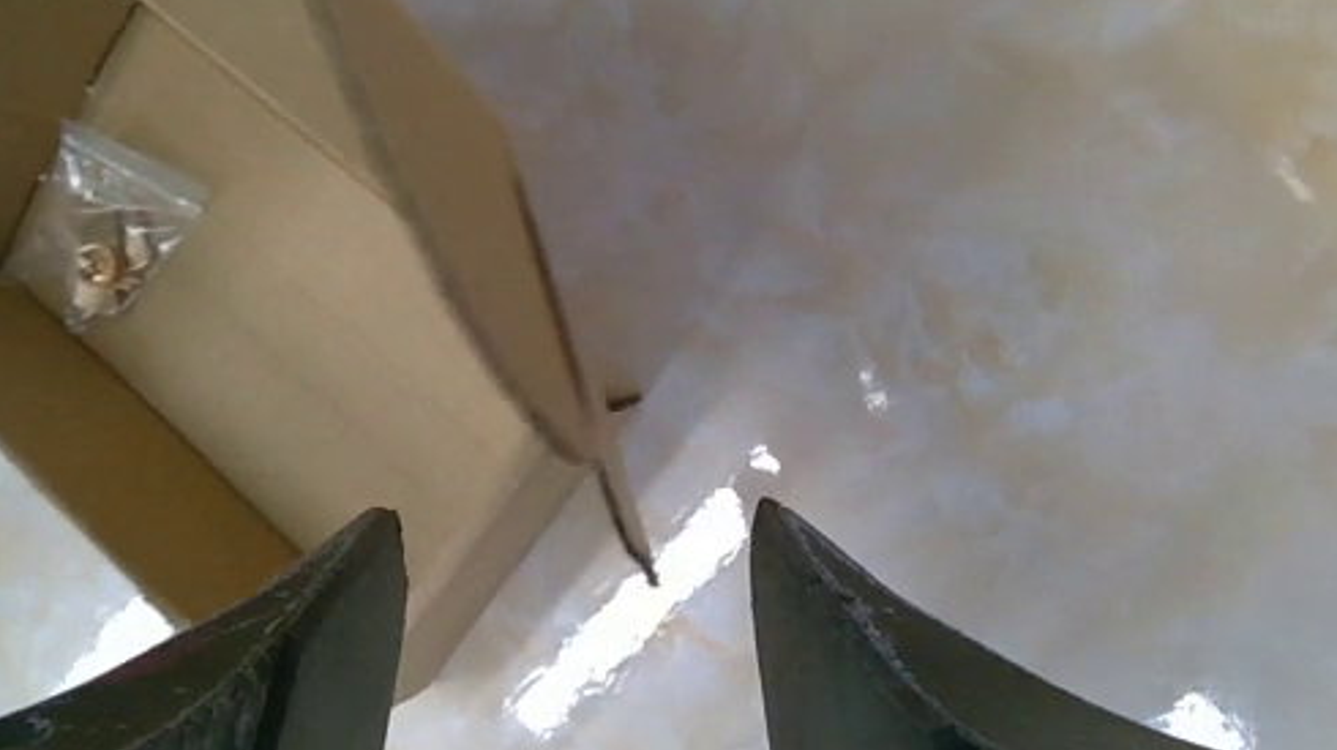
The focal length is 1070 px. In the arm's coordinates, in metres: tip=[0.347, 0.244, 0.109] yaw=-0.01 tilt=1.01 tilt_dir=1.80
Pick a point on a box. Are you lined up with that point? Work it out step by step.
Box: at (353, 345)
Where the gripper would land if lowered straight down: (730, 517)
Offset right in the picture ≈ -0.098 m
Offset up in the picture ≈ 0.042 m
Picture right, in the arm's axes = (cos(yaw), sin(yaw)) = (cos(-0.01), sin(-0.01)) = (1.000, -0.010)
Picture up, in the arm's axes = (-sin(yaw), cos(yaw)) = (0.010, 1.000)
Move = offset right × picture right + offset up × picture up = -0.098 × (1.000, -0.010) + 0.042 × (0.010, 1.000) = (-0.098, 0.043) m
Goal = tip + move = (0.347, 0.244) + (-0.098, 0.043) = (0.249, 0.287) m
Length of the move = √((-0.098)² + 0.043²) = 0.107 m
Lined up (within 0.02 m)? 0.107 ≥ 0.02, so no
